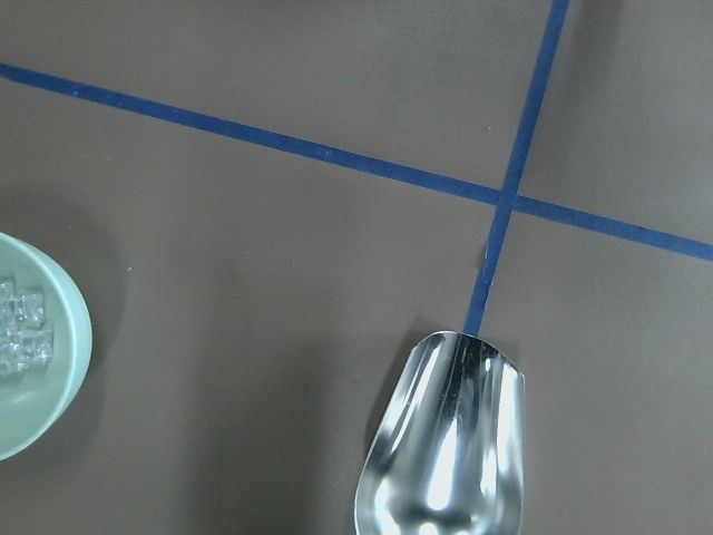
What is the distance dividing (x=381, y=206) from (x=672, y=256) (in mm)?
187

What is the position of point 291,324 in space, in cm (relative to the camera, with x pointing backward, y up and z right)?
(-33.5, -3.8, -4.3)

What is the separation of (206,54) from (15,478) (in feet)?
1.01

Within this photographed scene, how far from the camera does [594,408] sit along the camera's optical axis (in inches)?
12.96

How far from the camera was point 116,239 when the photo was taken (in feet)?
1.11

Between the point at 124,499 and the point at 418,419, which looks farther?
the point at 124,499

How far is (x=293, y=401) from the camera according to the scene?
0.34 meters

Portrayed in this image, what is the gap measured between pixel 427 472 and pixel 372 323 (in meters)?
0.10

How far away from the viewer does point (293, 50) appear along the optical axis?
331 mm

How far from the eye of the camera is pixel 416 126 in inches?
12.95

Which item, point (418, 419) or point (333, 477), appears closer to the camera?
point (418, 419)

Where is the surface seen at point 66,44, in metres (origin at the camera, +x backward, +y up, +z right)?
(-0.336, 0.145, -0.191)

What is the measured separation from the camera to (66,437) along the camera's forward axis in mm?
341

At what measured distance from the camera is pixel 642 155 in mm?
325

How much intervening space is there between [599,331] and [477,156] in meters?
0.14

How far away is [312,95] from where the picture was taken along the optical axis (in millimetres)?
331
